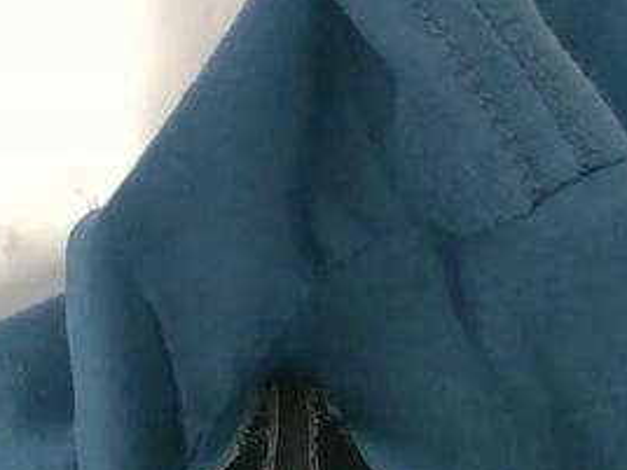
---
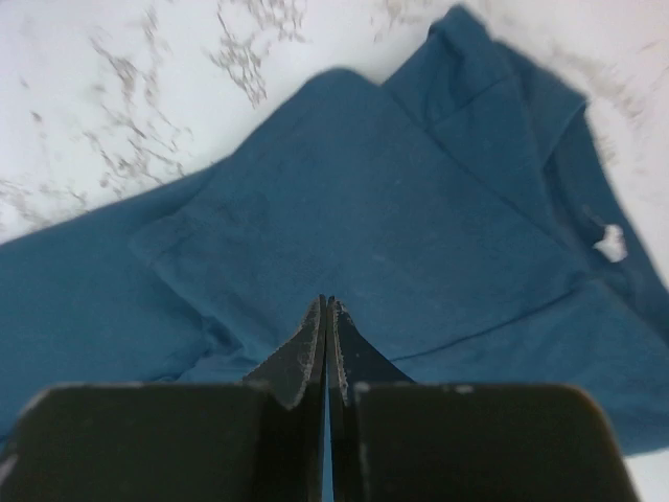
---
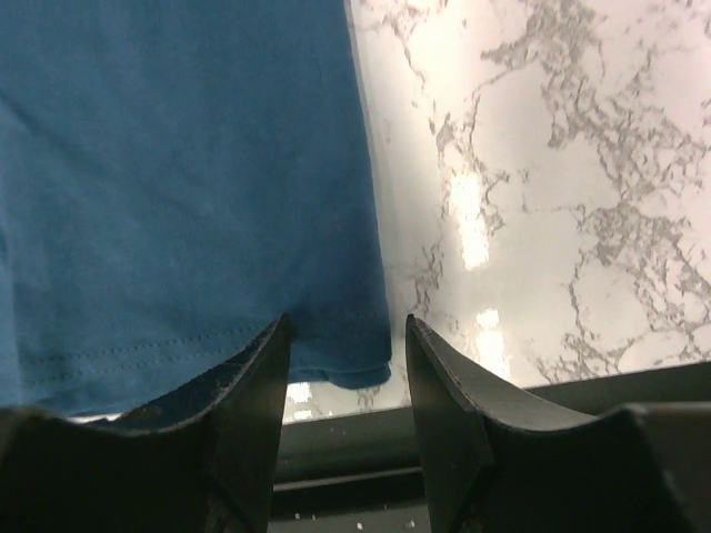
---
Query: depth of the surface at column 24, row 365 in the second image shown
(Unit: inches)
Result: 10.0
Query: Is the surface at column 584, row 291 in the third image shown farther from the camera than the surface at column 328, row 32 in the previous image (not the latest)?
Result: no
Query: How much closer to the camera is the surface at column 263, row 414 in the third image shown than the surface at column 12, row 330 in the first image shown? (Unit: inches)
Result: 1.7
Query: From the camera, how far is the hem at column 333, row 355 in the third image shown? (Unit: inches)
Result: 5.9
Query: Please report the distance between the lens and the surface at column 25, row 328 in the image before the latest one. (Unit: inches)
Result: 10.0
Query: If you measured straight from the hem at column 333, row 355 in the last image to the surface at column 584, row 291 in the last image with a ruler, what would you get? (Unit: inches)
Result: 3.5
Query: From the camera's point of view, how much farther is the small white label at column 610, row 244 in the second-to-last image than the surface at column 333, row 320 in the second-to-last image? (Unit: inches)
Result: 4.5
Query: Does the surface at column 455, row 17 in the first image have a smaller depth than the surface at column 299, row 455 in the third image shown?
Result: yes
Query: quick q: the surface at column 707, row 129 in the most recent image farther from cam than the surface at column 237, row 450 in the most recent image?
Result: yes
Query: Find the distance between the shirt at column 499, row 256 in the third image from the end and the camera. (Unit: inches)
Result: 5.1
